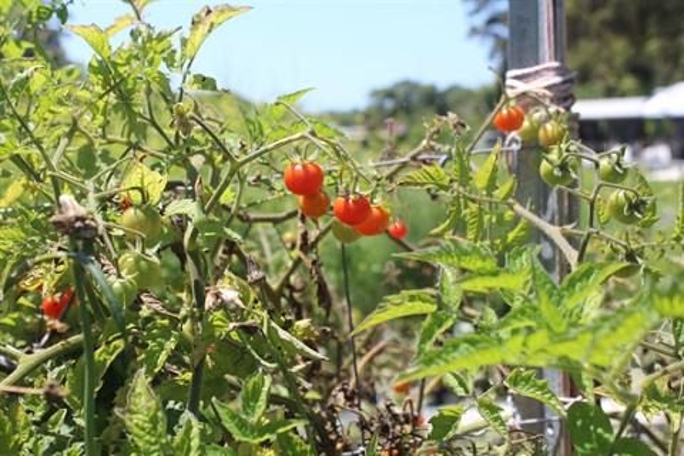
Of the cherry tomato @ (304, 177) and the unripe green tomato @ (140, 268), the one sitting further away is the cherry tomato.
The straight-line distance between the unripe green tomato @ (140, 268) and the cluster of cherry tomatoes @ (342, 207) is 17cm.
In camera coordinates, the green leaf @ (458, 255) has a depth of 62cm.
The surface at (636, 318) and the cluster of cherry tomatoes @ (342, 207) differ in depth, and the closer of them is the surface at (636, 318).
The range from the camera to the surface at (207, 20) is 79cm.
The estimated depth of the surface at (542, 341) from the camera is 55cm.
